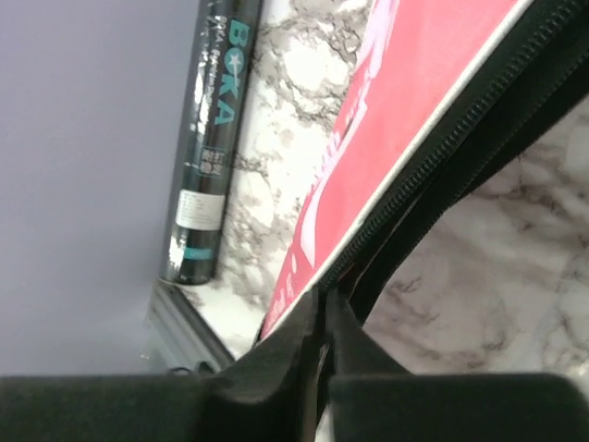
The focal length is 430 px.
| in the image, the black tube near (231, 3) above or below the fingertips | above |
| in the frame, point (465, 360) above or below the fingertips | below |
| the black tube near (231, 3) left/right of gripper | left |
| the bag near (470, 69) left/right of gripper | right |
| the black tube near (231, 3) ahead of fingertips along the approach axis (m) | 0.42 |
